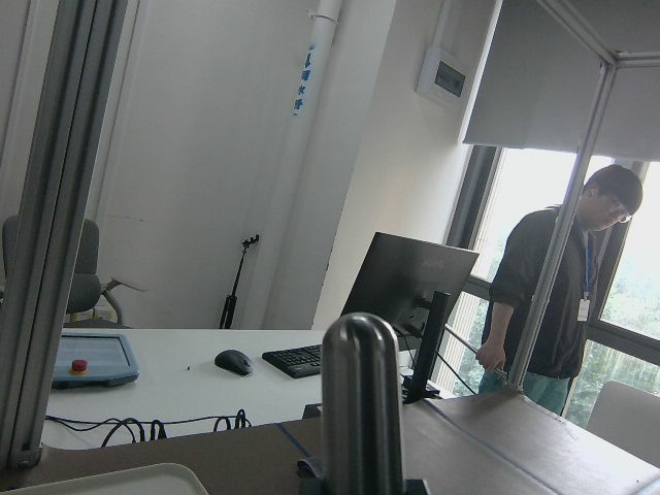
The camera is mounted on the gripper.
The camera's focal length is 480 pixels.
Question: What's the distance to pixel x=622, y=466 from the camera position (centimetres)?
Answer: That's 103.3cm.

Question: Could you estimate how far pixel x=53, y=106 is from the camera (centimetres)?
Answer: 50.8cm.

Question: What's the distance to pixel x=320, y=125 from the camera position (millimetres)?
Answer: I'd say 2663mm.

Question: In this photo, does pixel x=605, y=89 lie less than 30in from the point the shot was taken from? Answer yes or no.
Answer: no

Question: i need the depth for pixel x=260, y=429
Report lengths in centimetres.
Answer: About 80.7cm.

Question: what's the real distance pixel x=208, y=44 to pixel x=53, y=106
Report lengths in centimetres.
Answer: 227.6cm

